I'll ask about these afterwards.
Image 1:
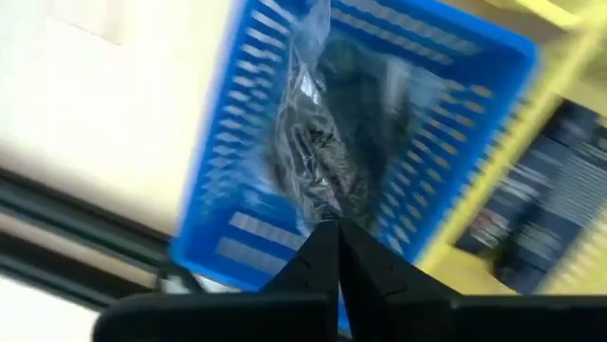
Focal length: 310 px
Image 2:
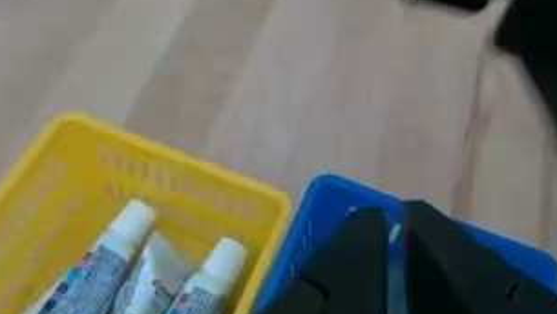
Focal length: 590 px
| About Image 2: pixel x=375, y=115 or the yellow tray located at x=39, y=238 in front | The yellow tray located at x=39, y=238 |
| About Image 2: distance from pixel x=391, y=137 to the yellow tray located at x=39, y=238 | 0.190 m |
